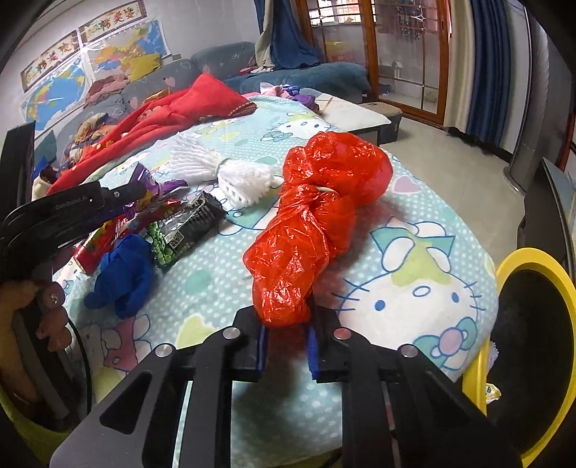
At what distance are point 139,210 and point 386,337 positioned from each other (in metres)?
0.223

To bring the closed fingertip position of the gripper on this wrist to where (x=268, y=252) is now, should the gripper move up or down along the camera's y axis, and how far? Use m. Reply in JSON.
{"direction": "up", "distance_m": 0.029}

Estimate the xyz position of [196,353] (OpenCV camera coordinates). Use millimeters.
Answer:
(-34, 45, 71)

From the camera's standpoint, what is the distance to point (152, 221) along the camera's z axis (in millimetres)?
189

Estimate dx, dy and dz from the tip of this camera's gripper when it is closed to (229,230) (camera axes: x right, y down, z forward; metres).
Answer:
(-0.047, -0.041, 0.045)

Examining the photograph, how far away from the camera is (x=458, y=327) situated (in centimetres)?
8.7

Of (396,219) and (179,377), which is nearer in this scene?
(179,377)

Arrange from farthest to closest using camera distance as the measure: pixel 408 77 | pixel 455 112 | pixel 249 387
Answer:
pixel 408 77 > pixel 455 112 > pixel 249 387

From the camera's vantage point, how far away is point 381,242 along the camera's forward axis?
136 millimetres

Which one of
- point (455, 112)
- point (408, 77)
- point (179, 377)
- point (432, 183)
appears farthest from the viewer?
point (408, 77)

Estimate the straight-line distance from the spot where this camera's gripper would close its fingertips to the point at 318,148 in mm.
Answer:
95

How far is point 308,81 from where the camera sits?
1.285 meters

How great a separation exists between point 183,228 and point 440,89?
2217 millimetres

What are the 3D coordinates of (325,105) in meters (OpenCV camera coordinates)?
(0.162, -0.538, 0.782)

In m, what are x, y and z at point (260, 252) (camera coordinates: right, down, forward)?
(-0.012, 0.008, 0.107)

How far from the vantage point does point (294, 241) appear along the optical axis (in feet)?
0.343

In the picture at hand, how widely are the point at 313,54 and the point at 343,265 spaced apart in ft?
8.219

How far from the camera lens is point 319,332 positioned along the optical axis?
8.0cm

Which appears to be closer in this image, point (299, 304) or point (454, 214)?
point (299, 304)

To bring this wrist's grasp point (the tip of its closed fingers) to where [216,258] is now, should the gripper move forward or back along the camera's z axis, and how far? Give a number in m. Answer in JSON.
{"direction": "forward", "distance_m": 0.028}

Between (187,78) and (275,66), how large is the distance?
101.5 cm

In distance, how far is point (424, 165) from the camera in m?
1.112

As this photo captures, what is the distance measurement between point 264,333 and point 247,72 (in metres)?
2.752

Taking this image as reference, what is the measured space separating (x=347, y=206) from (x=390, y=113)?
1423 millimetres

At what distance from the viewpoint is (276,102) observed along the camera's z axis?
15.97 inches

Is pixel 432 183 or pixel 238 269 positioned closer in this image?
pixel 238 269

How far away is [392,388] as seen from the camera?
0.059 meters
